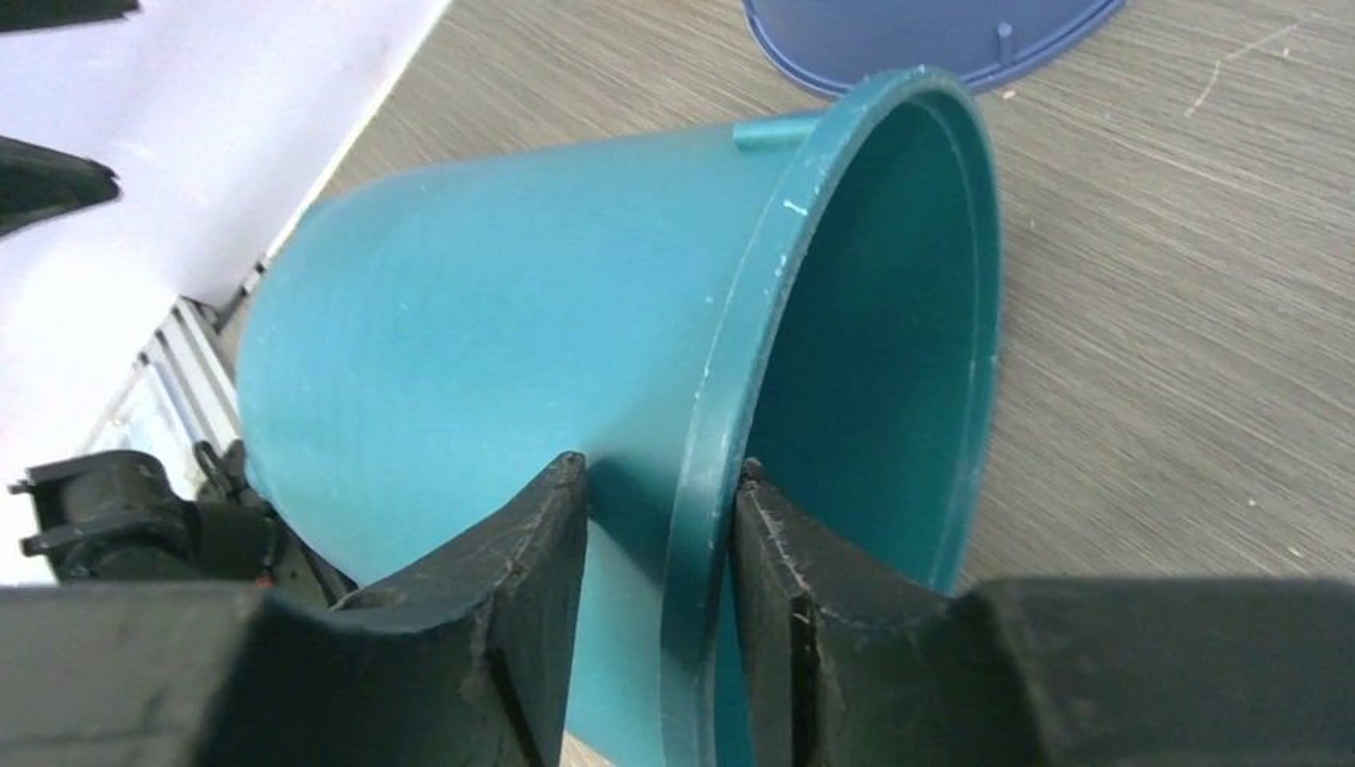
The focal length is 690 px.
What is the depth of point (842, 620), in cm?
6.2
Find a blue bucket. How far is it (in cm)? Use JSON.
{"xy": [834, 40], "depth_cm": 36.4}
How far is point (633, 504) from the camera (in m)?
0.137
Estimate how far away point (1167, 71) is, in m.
0.326
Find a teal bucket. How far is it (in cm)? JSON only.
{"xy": [529, 304], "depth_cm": 16.0}
